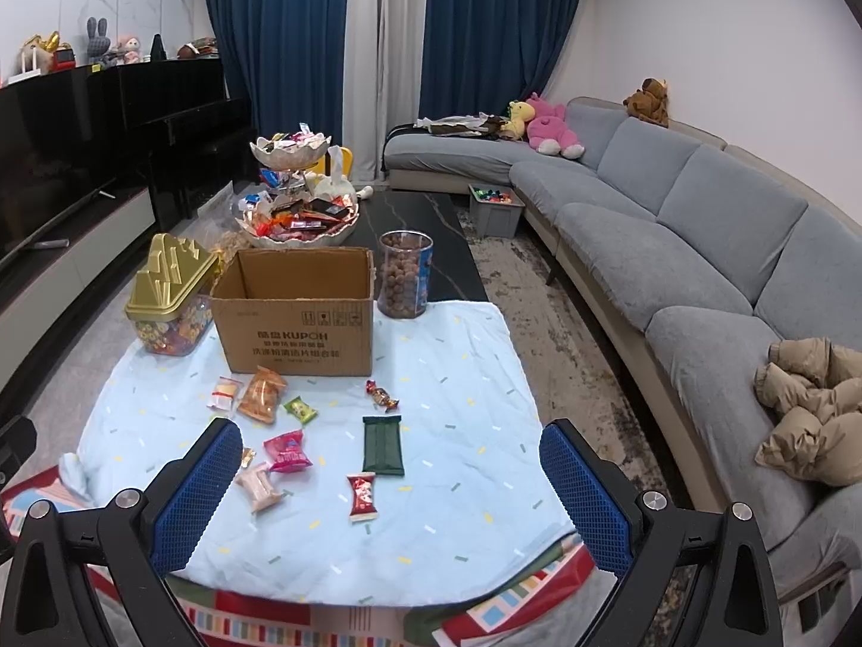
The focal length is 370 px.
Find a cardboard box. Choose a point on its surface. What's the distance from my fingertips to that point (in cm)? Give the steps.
Where the fingertips would meet: pixel (394, 413), depth ≈ 12.9 cm
Cardboard box: pixel (294, 313), depth ≈ 48.6 cm
Ahead = object depth - fingertip depth = 48.6 - 12.9 = 35.7 cm
Right of the fingertips ≈ -13.3 cm
Down from the fingertips ≈ -3.4 cm
Total distance = √(ahead² + right² + down²) = √(35.7² + (-13.3)² + (-3.4)²) = 38.2 cm
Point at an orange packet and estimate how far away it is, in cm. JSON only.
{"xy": [262, 395], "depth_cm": 48.9}
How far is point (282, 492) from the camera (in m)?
0.400
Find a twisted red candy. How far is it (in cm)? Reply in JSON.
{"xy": [381, 395], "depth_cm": 52.4}
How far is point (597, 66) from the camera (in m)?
2.071
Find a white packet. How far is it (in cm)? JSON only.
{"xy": [224, 392], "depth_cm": 51.4}
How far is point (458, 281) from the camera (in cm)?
81.8
